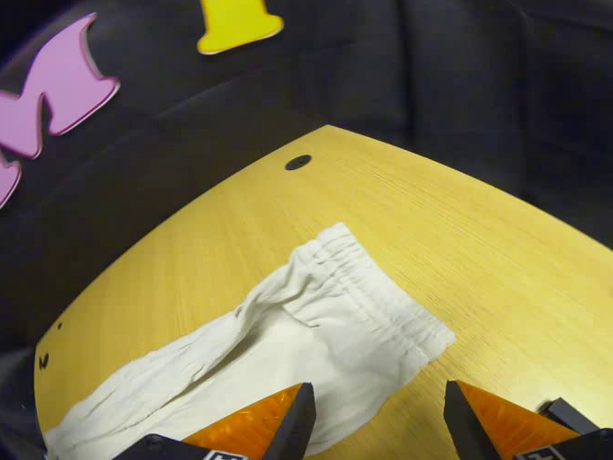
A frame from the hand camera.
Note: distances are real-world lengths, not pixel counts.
The spot at 431,256 and the spot at 226,270 are 27.4 centimetres apart.
The distance from the camera to the spot at 394,140 is 71.8 centimetres.
The spot at 226,270 is farther from the camera than the spot at 435,303 by 16.7 centimetres.
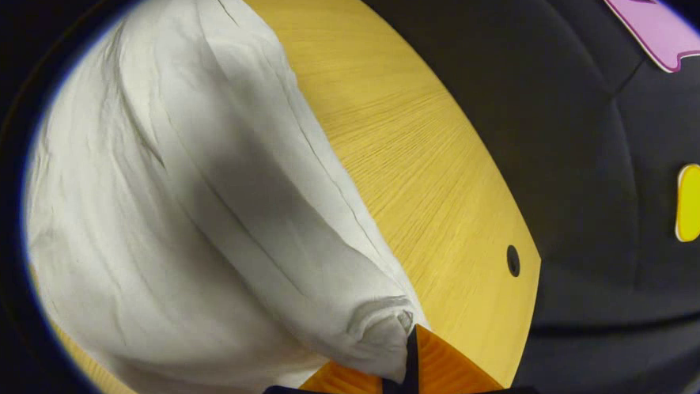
The spot at 394,198 and the spot at 317,112 are 10.6 centimetres apart.
The distance from the camera to the spot at 317,112 is 20.0 centimetres.
The spot at 394,198 is farther from the camera than the spot at 184,296 by 10.7 centimetres.
